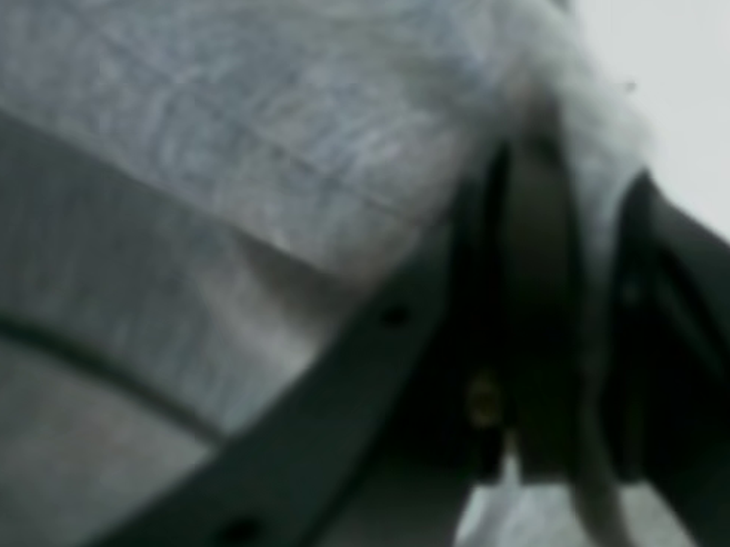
How far are the spot at pixel (x=717, y=516) and the spot at pixel (x=723, y=40) from each other, in mm? Digits only.
157

Which one's further back, the spot at pixel (x=723, y=40) or the spot at pixel (x=718, y=495)?
spot at pixel (x=723, y=40)

between the spot at pixel (x=418, y=327) and the spot at pixel (x=692, y=23) which is further from camera
spot at pixel (x=692, y=23)

I want the one farther from the camera, the spot at pixel (x=647, y=17) or the spot at pixel (x=706, y=336).
spot at pixel (x=647, y=17)

Roughly how far is the spot at pixel (x=418, y=327) from the spot at pixel (x=718, y=495) in the actual scene, in mm? Digits only.
34

Taking depth into account, what's the distance between the spot at pixel (x=692, y=23) and the spot at pixel (x=647, y=17), in mm? Digits only.
12

depth from camera for the spot at pixel (x=717, y=516)
(Unit: mm) Digits only.
77

